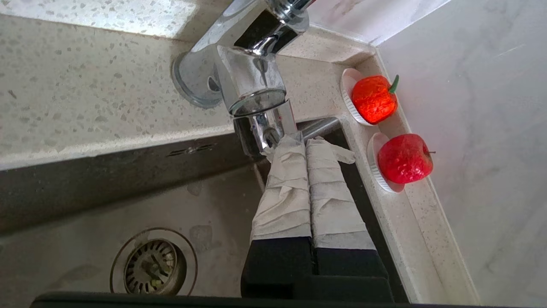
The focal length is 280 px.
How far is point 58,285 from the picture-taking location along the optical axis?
298mm

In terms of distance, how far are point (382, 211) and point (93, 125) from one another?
0.39 meters

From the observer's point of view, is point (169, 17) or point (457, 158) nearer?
point (169, 17)

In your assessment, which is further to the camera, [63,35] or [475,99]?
[475,99]

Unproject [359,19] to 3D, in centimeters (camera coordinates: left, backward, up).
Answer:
(-11.3, -37.1, 18.6)

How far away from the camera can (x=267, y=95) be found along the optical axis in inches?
7.62

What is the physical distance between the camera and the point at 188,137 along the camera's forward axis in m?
0.22

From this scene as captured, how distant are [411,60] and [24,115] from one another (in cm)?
50.8

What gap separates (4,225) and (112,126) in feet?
0.59

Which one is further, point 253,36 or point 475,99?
point 475,99

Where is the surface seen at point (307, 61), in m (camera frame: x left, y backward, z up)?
(-0.046, -0.391, 0.135)

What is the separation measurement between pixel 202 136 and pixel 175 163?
72mm

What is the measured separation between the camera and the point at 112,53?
0.19 metres

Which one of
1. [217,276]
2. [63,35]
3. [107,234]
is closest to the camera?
[63,35]

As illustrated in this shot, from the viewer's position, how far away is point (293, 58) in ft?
1.20

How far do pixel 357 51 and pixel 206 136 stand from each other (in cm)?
32.5

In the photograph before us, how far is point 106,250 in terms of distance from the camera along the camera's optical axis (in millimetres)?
338

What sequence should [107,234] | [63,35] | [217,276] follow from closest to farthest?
[63,35] < [107,234] < [217,276]

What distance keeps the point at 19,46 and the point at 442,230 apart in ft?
1.88

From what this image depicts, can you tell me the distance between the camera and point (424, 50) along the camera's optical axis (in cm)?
45.6

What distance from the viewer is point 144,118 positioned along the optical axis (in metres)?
0.20

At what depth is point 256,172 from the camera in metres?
0.55

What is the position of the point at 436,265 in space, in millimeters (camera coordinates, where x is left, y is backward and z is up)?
(-280, -479, -188)
